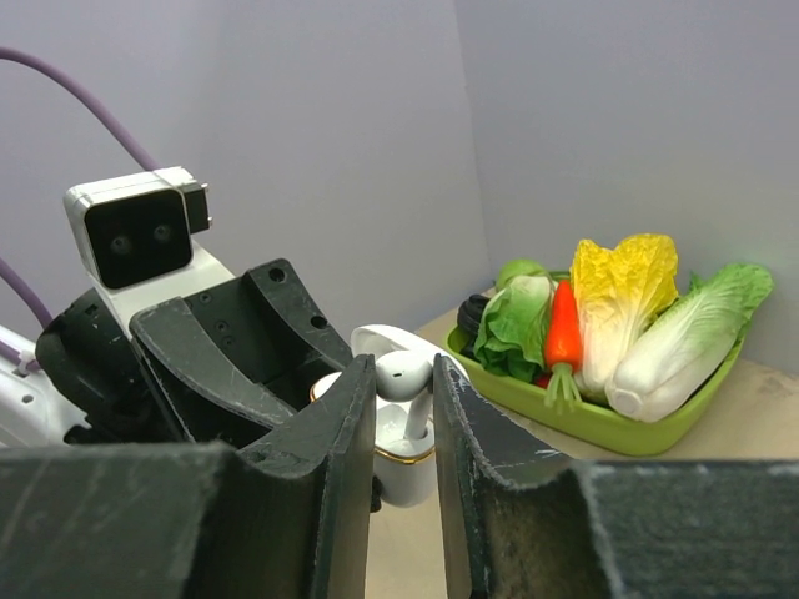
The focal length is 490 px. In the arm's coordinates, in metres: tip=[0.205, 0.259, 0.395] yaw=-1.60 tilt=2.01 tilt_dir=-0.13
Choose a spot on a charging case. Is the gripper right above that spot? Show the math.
Charging case: at (403, 461)
Going straight down, the gripper lands at: (404, 366)
Offset right in the picture ≈ -0.006 m
Offset up in the picture ≈ -0.013 m
Picture right, in the arm's axes = (cos(yaw), sin(yaw)) = (cos(-1.60), sin(-1.60)) = (-0.029, -1.000)
Picture up, in the arm's axes = (-sin(yaw), cos(yaw)) = (1.000, -0.029)
Move = offset right × picture right + offset up × picture up = -0.006 × (-0.029, -1.000) + (-0.013) × (1.000, -0.029) = (-0.013, 0.006) m
New position = tip + move = (0.205, 0.259) + (-0.013, 0.006) = (0.192, 0.265) m
Length of the move = √((-0.013)² + 0.006²) = 0.014 m
Lined up (within 0.02 m)? 0.014 < 0.02, so yes
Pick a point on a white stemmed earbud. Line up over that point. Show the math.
White stemmed earbud: at (403, 371)
Going straight down, the gripper lands at: (404, 366)
Offset right in the picture ≈ 0.000 m
Offset up in the picture ≈ -0.008 m
Picture right, in the arm's axes = (cos(yaw), sin(yaw)) = (cos(-1.60), sin(-1.60)) = (-0.029, -1.000)
Picture up, in the arm's axes = (-sin(yaw), cos(yaw)) = (1.000, -0.029)
Move = offset right × picture right + offset up × picture up = 0.000 × (-0.029, -1.000) + (-0.008) × (1.000, -0.029) = (-0.008, 0.000) m
New position = tip + move = (0.205, 0.259) + (-0.008, 0.000) = (0.197, 0.259) m
Length of the move = √((-0.008)² + 0.000²) = 0.008 m
Lined up before the move (within 0.02 m)? 0.008 < 0.02, so yes
